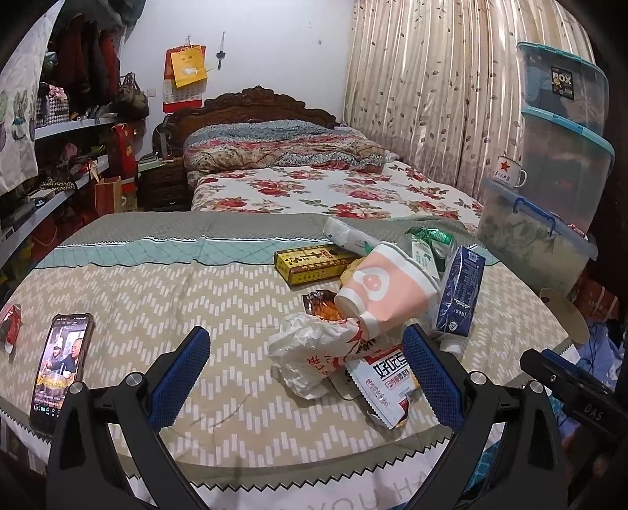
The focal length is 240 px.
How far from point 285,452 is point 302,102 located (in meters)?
2.62

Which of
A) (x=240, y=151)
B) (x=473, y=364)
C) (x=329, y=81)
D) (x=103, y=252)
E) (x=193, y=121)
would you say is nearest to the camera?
(x=473, y=364)

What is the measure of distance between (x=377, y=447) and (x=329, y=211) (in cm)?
73.9

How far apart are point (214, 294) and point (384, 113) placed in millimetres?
2091

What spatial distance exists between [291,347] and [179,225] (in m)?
0.40

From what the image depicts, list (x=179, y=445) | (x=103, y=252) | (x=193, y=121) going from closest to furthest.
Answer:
(x=179, y=445), (x=103, y=252), (x=193, y=121)

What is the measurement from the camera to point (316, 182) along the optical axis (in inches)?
45.89

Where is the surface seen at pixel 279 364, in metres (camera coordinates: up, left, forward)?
(-0.088, 0.025, 0.198)

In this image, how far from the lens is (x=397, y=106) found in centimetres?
154.1

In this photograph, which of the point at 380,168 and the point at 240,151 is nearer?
the point at 240,151

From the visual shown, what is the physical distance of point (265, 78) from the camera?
1795mm

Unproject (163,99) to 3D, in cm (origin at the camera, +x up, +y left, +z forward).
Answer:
(150.1, 131.8, 150.9)

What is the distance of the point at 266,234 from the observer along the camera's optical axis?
46.4 centimetres

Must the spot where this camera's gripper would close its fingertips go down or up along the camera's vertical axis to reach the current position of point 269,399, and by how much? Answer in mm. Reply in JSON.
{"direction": "down", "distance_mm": 86}

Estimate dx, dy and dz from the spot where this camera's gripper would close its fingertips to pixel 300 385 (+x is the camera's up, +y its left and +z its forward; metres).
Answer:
(-0.068, 0.006, 0.055)

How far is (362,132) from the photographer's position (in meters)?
2.05

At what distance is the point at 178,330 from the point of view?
23.1cm

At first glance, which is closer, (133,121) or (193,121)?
(133,121)

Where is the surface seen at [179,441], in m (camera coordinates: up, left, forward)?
(-0.145, 0.106, 0.136)

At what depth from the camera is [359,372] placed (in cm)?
19.6

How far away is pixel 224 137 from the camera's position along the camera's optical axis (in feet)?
5.30

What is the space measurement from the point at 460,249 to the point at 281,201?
0.70 m

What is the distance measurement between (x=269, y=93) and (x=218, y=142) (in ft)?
3.16

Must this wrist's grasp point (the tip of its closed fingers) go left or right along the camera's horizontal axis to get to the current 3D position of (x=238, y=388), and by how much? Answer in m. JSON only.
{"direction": "left", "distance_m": 0.063}

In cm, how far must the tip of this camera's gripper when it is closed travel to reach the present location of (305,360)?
7.9

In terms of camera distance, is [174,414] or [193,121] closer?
[174,414]

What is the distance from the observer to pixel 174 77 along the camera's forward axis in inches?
56.23
